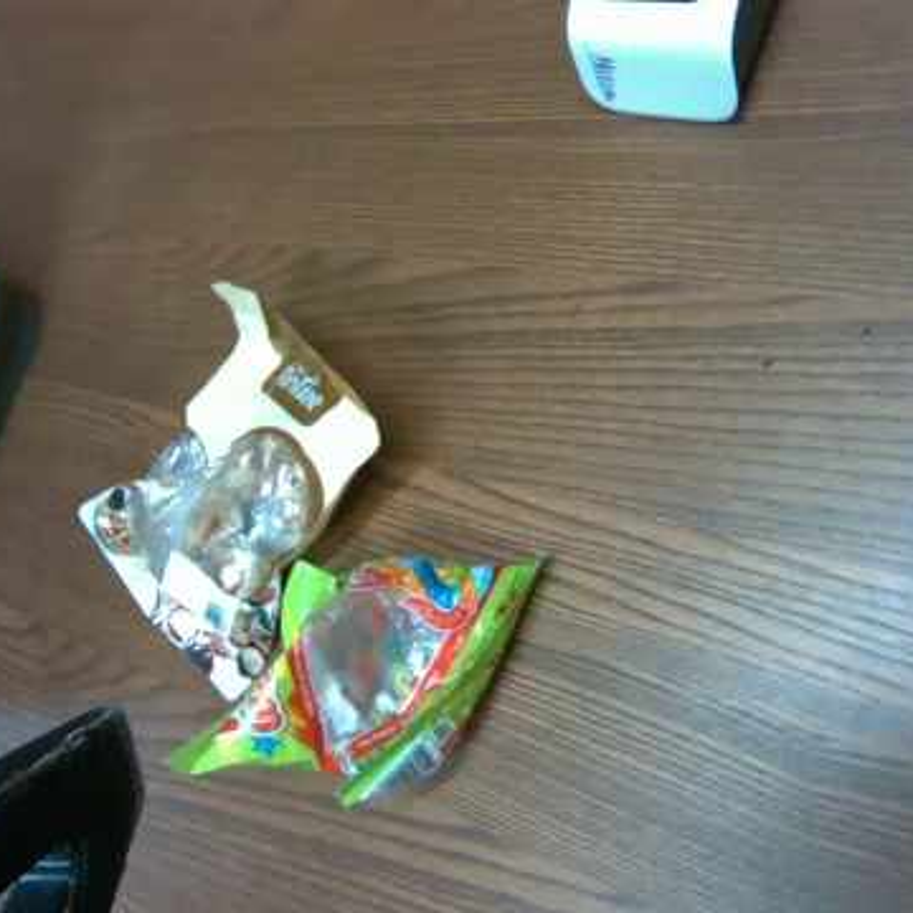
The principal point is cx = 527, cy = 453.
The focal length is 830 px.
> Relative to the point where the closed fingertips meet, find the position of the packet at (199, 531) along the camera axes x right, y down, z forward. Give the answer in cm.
[-18.6, 1.0, 37.1]
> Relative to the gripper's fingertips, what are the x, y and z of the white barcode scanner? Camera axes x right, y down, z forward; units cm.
[6.8, -22.8, 30.1]
